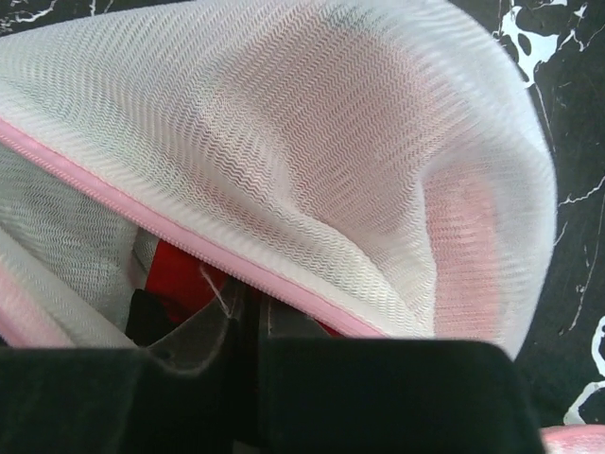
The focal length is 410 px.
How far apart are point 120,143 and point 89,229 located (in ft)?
0.157

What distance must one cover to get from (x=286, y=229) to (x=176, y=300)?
50mm

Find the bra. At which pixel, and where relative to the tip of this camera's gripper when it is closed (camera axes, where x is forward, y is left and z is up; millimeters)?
(178,276), offset (-9, 26, 2)

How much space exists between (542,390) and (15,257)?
0.220m

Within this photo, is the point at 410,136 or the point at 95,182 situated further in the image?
the point at 410,136

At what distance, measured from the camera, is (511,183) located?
5.23 inches

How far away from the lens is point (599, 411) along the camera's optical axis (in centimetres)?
19.0

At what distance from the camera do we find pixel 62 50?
0.115 m

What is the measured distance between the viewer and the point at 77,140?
0.110 m

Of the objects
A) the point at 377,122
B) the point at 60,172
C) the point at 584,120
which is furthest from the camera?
the point at 584,120

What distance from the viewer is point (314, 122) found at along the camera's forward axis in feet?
0.416

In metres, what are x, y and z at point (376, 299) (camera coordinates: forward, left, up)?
(0.125, -0.022, -0.022)

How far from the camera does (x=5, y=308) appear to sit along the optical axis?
0.120 m

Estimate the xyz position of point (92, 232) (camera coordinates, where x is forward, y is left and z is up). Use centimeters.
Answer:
(14.6, 7.8, -0.2)

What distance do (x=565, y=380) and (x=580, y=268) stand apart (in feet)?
0.167

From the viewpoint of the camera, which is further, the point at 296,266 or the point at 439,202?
the point at 439,202

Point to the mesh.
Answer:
(302, 142)

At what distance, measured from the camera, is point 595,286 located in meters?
0.189

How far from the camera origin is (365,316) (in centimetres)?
11.2
